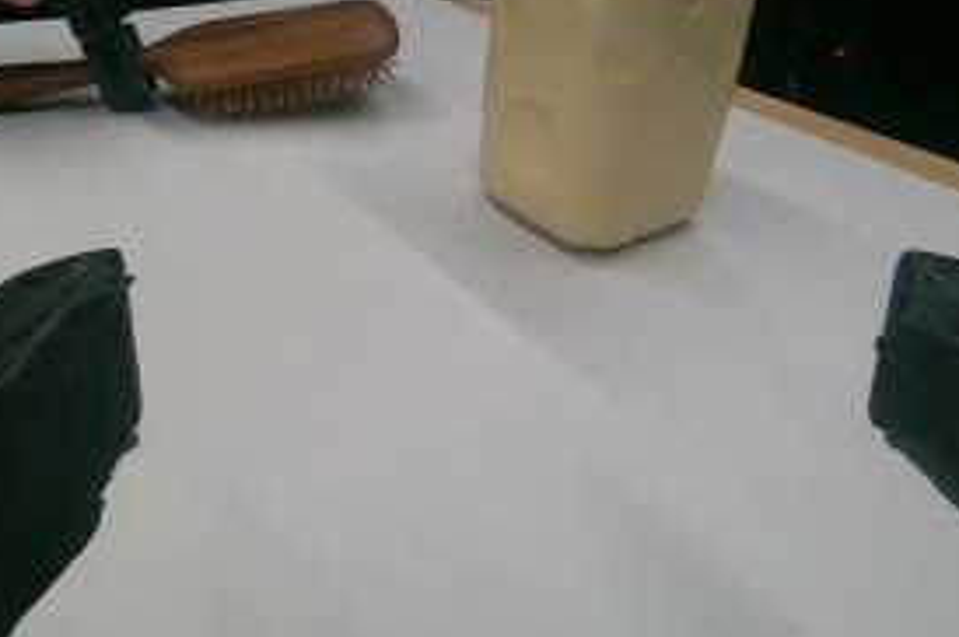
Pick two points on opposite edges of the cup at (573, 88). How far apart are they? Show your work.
True span ≈ 9.6 cm
Edge pixels: (486, 78), (726, 108)
Span in pixels = √((726 − 486)² + (108 − 78)²) = 242 px
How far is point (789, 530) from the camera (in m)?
0.20
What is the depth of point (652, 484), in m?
0.21
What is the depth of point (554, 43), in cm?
28.0
